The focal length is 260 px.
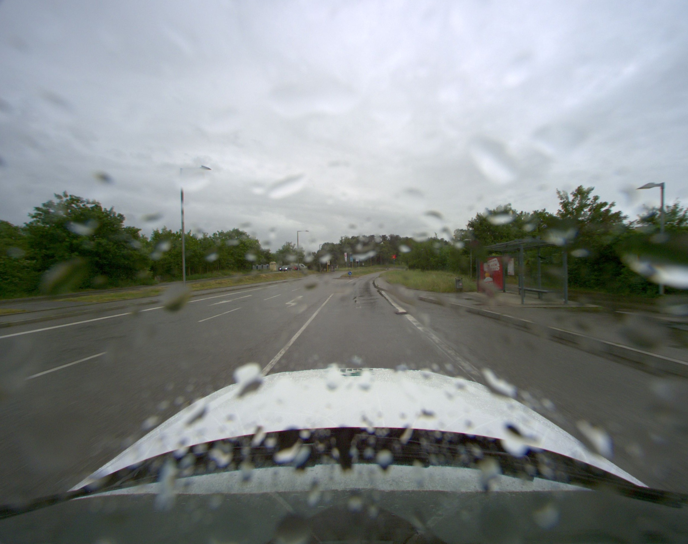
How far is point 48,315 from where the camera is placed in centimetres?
830

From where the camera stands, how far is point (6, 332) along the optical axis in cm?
643

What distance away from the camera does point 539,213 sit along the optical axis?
3275 cm

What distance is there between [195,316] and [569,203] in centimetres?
2082

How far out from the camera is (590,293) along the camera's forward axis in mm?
12606

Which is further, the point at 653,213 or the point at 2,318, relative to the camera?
the point at 653,213

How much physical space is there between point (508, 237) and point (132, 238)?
124ft

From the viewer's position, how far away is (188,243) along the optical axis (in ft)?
104

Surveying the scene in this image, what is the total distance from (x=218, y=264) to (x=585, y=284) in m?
40.4

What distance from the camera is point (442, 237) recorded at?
51207mm

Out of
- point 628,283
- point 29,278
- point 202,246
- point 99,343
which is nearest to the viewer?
point 99,343

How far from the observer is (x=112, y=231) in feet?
64.0

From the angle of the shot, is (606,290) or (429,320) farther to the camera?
(606,290)

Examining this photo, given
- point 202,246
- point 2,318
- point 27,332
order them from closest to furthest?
point 27,332, point 2,318, point 202,246

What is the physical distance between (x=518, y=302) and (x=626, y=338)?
5.18m

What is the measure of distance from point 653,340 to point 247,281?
29.3 m

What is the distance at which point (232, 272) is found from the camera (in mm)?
40390

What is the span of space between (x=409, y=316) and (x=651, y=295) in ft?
35.0

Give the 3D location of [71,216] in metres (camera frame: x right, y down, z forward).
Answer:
(-20.23, -3.87, 18.76)

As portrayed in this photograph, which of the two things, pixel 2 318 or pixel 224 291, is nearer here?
pixel 2 318

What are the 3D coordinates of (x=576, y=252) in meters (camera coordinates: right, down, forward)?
(12.75, -1.00, 14.43)

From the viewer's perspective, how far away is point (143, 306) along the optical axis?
37.3 feet

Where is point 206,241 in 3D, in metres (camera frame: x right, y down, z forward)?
(-18.14, -3.65, 32.86)
